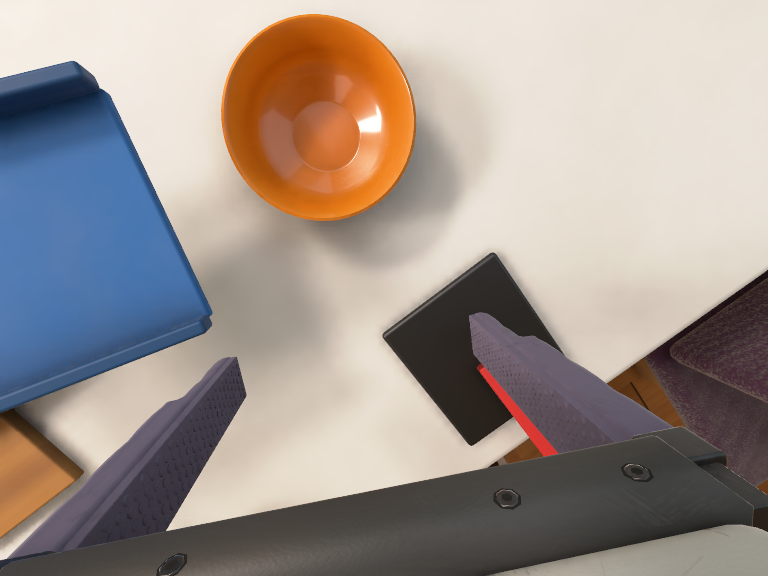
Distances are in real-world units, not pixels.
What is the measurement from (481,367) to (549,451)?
0.081 metres

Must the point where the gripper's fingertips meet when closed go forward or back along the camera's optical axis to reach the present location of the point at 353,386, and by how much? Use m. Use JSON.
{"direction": "forward", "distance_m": 0.122}

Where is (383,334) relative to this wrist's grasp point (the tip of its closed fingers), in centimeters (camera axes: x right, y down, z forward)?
(1.4, 0.2, 10.9)

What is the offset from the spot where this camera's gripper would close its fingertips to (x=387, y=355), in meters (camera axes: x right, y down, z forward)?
(0.017, 0.022, 0.119)

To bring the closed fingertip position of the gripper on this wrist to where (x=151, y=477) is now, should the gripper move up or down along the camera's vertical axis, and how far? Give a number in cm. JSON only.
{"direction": "down", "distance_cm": 2.1}

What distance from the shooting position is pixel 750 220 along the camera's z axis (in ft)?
1.066

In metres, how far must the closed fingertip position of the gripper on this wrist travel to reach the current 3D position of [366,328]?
0.112

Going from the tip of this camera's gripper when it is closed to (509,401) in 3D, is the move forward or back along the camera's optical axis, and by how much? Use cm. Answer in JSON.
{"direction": "forward", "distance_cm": 9.0}

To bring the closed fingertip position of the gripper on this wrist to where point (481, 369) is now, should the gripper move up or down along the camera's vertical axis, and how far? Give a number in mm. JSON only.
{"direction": "down", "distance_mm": 29}

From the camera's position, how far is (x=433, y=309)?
1.016 feet

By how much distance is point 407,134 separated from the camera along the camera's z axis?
9.61 inches

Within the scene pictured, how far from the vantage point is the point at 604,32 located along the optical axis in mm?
284

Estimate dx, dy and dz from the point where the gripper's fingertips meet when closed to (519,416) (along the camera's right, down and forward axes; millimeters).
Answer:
(123, 65, 88)

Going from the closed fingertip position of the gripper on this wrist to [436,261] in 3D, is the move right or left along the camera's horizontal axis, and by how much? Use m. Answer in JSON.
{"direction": "right", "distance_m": 0.059}

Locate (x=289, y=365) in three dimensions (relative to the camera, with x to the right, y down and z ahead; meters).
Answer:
(-0.082, 0.067, 0.318)

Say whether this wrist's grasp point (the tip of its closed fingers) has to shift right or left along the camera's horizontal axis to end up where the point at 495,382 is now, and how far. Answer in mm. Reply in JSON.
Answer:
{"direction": "right", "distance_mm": 105}

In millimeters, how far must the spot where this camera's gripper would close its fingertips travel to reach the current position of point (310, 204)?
122

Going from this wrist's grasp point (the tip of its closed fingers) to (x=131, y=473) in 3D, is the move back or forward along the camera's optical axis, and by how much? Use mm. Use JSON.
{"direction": "back", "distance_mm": 96}
